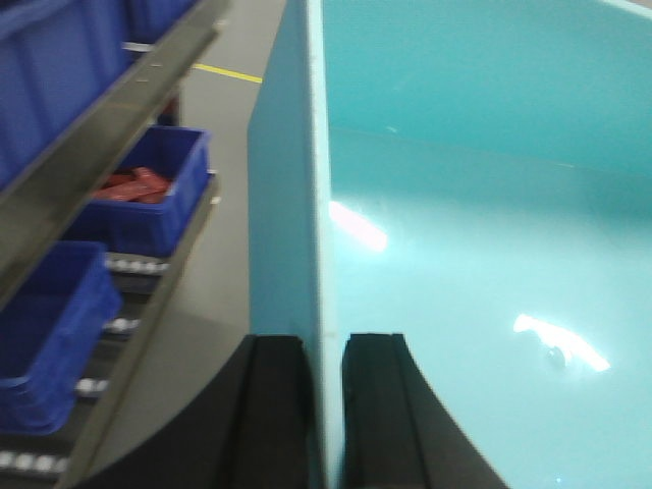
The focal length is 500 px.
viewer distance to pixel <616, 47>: 22.9 centimetres
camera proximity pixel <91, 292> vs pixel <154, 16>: Pixel <154, 16>
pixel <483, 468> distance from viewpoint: 7.3 centimetres
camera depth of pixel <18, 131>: 50.4 centimetres
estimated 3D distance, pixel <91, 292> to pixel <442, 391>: 89.7 centimetres
